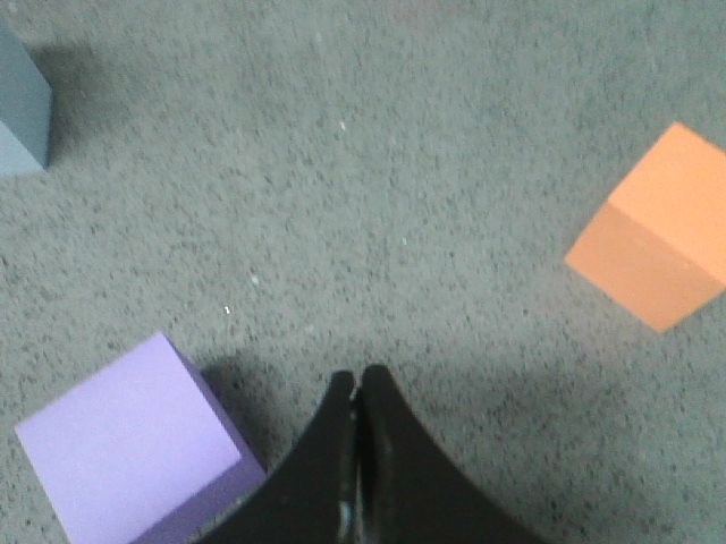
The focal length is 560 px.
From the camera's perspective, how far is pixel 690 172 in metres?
0.253

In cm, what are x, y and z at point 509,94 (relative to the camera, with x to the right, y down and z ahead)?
(9.5, -10.4, 35.6)

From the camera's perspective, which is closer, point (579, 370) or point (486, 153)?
point (579, 370)

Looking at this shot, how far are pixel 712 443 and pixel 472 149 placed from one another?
0.642ft

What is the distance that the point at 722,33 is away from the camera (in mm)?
382

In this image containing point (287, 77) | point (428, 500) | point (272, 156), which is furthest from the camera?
point (287, 77)

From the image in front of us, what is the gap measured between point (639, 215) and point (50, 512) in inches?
11.41

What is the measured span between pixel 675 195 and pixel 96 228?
290 millimetres

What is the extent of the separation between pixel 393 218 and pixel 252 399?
0.124 m

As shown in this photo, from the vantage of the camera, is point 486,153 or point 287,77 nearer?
point 486,153

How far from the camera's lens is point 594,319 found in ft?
0.953

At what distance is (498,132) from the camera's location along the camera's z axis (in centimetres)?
34.3

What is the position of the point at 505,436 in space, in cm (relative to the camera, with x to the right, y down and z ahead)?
(6.9, 8.4, 26.5)

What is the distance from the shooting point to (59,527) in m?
0.246

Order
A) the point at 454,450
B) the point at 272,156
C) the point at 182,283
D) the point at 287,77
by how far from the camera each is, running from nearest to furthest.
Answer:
1. the point at 454,450
2. the point at 182,283
3. the point at 272,156
4. the point at 287,77

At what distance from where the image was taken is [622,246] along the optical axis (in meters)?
0.263

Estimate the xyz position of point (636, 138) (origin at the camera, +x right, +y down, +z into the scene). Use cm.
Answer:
(16.8, -7.3, 34.2)

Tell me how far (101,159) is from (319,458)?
0.300 metres

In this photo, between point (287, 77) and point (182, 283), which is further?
point (287, 77)

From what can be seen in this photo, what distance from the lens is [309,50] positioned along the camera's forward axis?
36.9 cm

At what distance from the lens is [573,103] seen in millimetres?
353

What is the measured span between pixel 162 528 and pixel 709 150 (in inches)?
10.96

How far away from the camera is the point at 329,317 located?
0.947 ft
